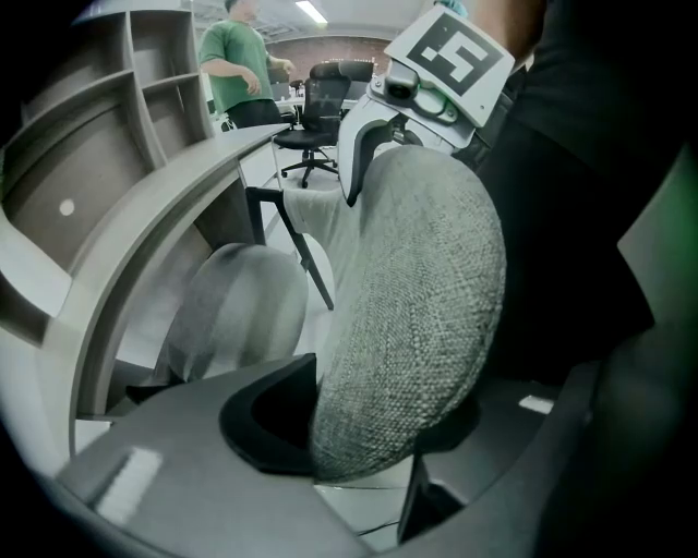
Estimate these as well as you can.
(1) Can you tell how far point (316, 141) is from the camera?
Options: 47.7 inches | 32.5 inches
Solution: 47.7 inches
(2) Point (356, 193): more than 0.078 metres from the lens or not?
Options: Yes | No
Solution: Yes
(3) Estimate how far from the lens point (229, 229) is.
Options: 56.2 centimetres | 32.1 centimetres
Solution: 56.2 centimetres
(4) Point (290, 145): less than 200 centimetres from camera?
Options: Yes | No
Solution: Yes
